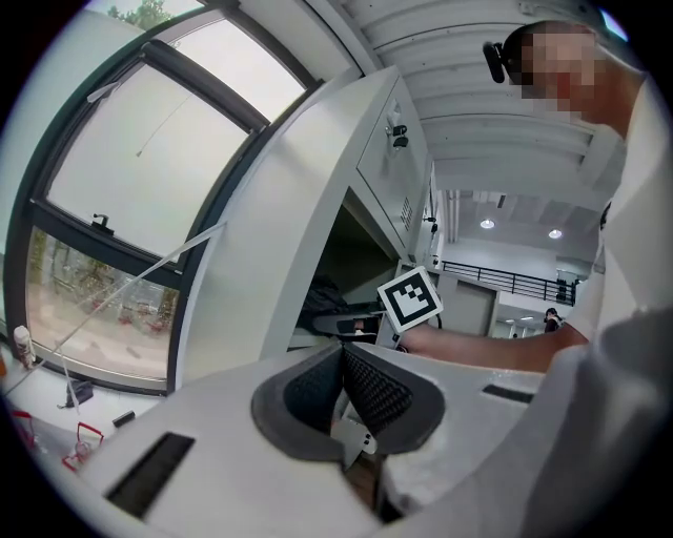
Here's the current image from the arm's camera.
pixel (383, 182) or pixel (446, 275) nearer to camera pixel (383, 182)
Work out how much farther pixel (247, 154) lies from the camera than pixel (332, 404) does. 526 mm
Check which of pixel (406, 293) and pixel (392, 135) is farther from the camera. pixel (392, 135)
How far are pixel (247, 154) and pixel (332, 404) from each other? 935 mm
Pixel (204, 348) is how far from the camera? 234 mm
